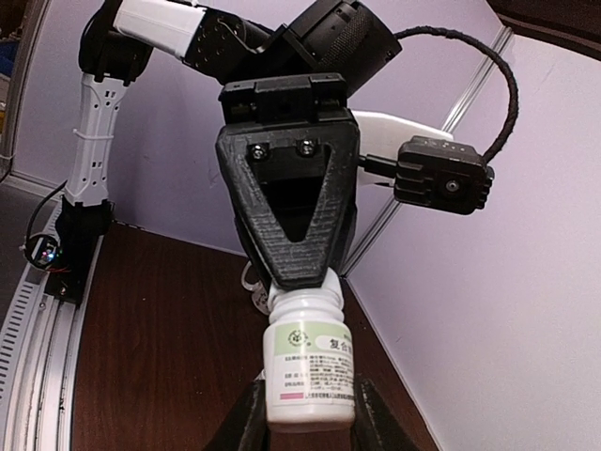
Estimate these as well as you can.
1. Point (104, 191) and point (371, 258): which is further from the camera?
point (371, 258)
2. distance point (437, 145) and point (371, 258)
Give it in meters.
0.845
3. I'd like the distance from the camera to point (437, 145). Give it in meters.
0.158
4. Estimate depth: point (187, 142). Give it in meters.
0.653
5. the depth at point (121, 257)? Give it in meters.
0.562
